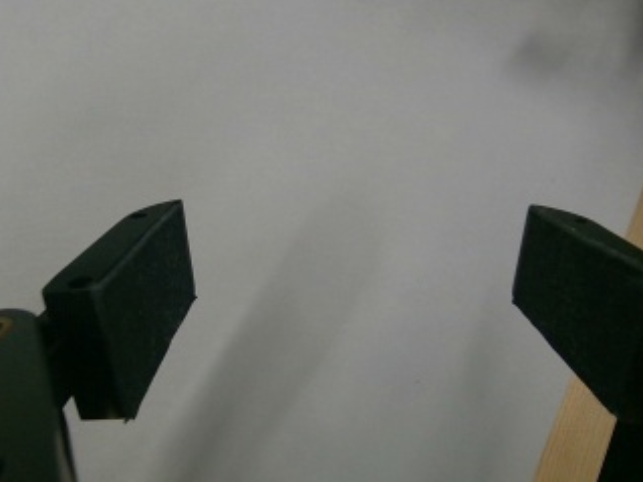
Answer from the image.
Prompt: what depth is point (367,19) at
A. 44.0 cm B. 20.1 cm C. 96.3 cm
Response: B.

Prompt: Need the closer of point (555,329) and point (476,23) to the camera.
A. point (476,23) B. point (555,329)
Response: B.

Prompt: Give the depth of point (353,67) relative to the camera.
A. 6.4 cm B. 11.1 cm C. 3.7 cm D. 19.0 cm
Response: D.

Prompt: Tell me the distance from the camera to point (416,31).
A. 4.2 cm B. 9.2 cm C. 20.2 cm
Response: C.

Prompt: Guess how far point (27,53) is from the lens.
A. 35.1 cm B. 17.6 cm C. 70.4 cm
Response: B.

